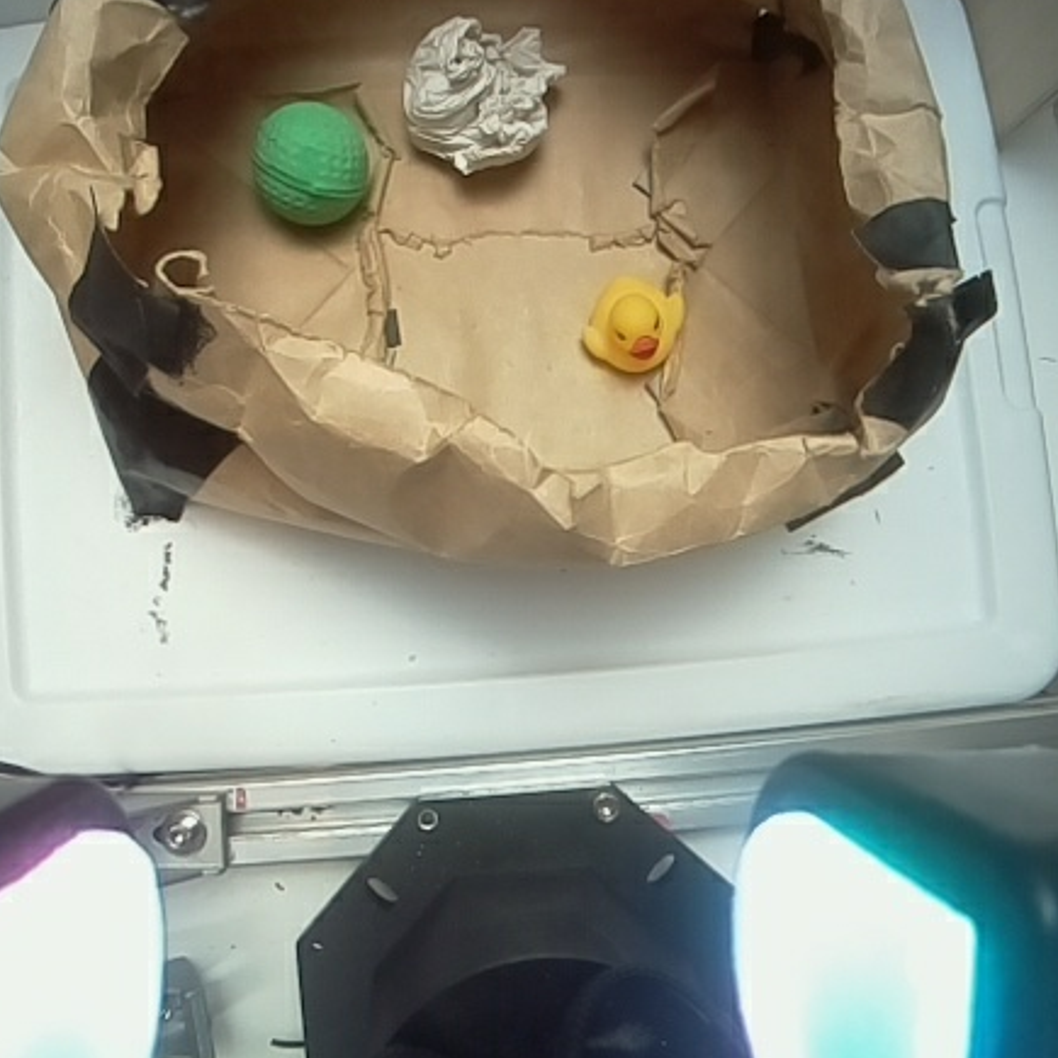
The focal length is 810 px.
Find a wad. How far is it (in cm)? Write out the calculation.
Pixel: (480, 88)
Endpoints: (408, 71), (546, 117)
Size in pixels = √((546 − 408)² + (117 − 71)²) = 145 px
Actual size ≈ 5.2 cm
Depth = focal length × actual size / size in pixels = 810 × 5.2 / 145 = 29.0 cm
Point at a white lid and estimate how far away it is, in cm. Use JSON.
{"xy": [485, 631], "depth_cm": 28.6}
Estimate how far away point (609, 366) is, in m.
0.295
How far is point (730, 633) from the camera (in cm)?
28.4
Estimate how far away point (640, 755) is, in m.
0.285
